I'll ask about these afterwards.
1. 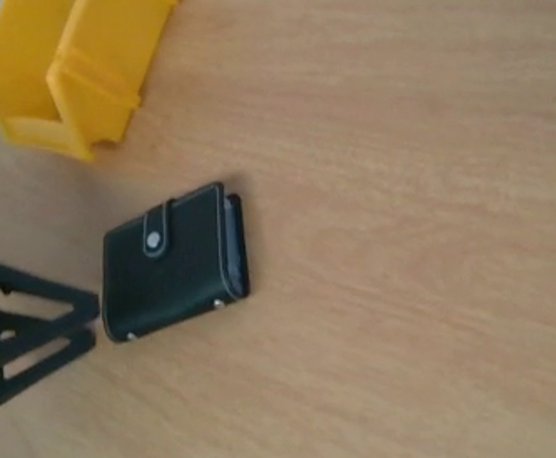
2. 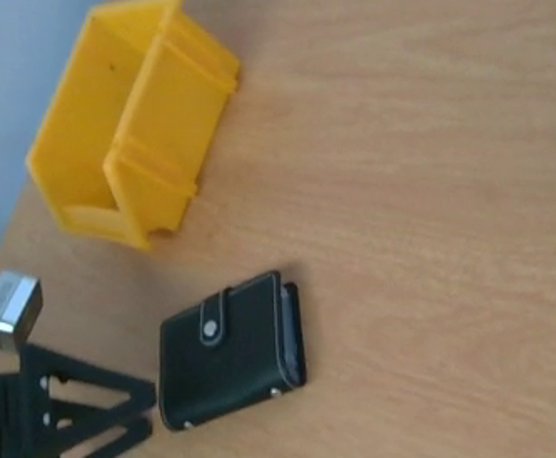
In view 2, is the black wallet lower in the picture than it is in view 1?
yes
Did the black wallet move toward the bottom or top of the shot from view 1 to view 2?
bottom
